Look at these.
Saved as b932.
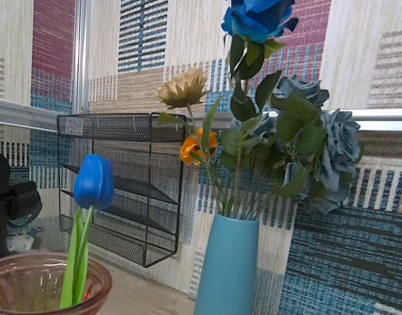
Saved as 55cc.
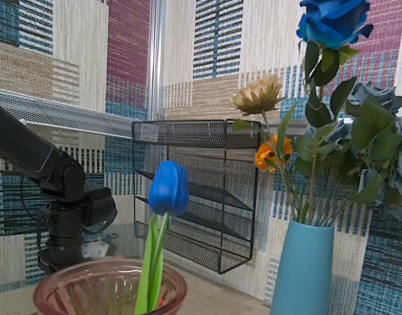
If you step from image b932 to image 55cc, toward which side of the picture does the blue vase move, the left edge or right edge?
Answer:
right edge
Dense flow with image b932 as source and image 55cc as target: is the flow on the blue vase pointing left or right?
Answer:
right
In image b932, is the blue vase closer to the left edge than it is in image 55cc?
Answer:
yes
